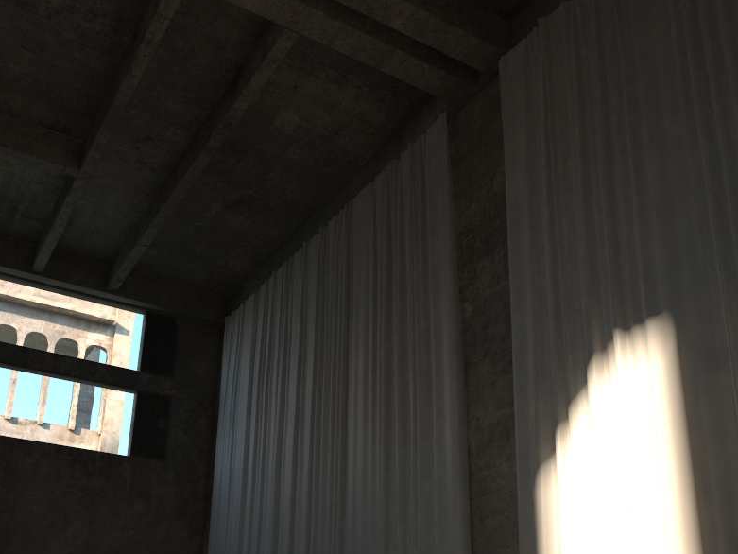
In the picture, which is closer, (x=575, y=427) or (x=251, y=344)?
(x=575, y=427)

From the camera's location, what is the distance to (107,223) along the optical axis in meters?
15.5

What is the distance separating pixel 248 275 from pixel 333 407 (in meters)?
5.68

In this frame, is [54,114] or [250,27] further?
[54,114]

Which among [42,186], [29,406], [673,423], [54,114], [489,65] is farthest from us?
[29,406]

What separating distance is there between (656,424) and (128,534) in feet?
37.0

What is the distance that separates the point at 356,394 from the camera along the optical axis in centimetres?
1169

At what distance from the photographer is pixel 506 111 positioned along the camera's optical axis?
10395 mm

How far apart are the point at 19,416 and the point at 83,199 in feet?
96.7

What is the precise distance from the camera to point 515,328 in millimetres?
9047

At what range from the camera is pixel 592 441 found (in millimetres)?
7513

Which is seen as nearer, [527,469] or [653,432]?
[653,432]

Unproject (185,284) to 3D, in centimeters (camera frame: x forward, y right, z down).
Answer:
(1752, -384, 16)

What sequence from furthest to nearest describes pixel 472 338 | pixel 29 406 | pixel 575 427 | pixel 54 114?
pixel 29 406
pixel 54 114
pixel 472 338
pixel 575 427

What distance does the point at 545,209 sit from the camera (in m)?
9.12

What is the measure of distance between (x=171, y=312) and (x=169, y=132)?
5.16m

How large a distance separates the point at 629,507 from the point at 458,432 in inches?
110

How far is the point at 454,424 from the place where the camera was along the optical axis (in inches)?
374

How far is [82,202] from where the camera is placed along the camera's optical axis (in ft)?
49.0

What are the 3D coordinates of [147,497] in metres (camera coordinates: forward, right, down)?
(15.61, -4.29, 4.24)

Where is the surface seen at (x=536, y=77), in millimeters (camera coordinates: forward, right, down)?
(10032, 1920, -2259)

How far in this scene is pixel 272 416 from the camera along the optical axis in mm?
14057

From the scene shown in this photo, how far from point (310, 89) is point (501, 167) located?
3361 mm
